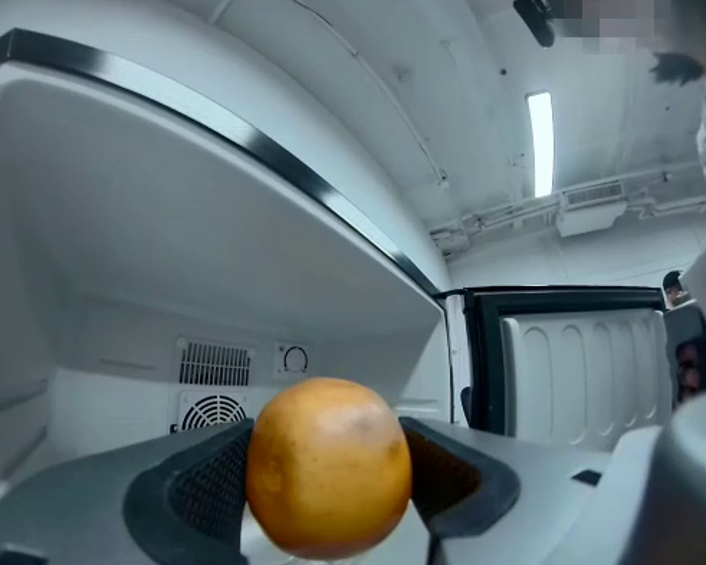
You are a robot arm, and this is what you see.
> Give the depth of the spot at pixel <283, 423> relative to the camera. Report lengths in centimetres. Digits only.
6.0
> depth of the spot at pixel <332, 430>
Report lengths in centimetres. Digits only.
5.8
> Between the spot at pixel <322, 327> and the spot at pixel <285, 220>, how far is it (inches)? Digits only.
8.0
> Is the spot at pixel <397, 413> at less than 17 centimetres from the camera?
No.
